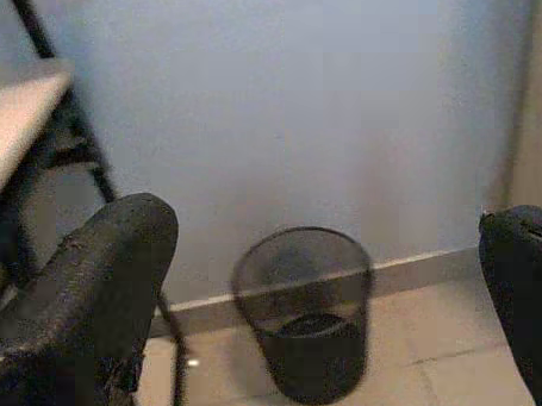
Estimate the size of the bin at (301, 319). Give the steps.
Real size: about 32.5 cm
Endpoints: (301, 226), (301, 404)
Size in pixels = 404 - 226 = 178 px
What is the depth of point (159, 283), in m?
0.091
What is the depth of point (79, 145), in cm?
73.1
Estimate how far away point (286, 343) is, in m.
0.810
